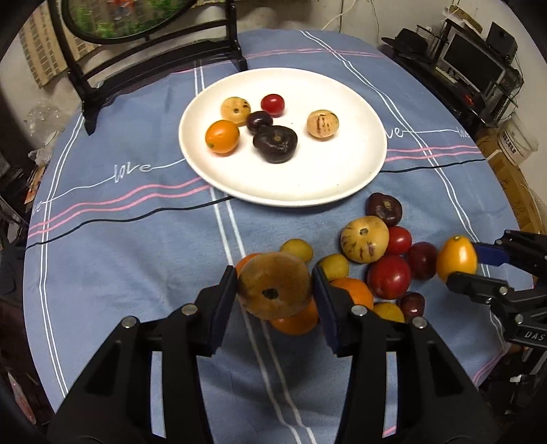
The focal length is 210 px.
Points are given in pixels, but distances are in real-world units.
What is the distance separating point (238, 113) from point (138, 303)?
9.31 inches

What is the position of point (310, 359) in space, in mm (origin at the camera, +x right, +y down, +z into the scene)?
(32, 122, 148)

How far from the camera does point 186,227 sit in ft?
0.644

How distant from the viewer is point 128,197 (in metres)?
0.207

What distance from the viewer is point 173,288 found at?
169 mm

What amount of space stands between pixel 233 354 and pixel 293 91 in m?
0.343

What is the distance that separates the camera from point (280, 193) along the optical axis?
0.207 meters

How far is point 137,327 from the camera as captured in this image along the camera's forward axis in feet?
0.197

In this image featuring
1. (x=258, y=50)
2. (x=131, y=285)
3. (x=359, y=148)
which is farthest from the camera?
(x=258, y=50)

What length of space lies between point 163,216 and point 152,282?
0.226ft

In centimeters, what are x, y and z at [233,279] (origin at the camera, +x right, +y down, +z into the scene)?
(-2.2, 3.4, 11.0)

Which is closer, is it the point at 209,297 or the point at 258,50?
the point at 209,297

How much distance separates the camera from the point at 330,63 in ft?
1.116

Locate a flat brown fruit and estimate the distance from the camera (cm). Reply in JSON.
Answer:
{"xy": [274, 287], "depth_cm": 11.0}

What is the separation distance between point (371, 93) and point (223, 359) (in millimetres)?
433

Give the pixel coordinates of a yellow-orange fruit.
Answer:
(456, 258)

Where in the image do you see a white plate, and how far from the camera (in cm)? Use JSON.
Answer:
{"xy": [308, 184], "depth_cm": 21.5}

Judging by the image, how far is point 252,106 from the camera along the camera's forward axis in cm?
26.7

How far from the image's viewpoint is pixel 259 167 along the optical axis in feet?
0.733

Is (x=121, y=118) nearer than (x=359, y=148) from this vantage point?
No
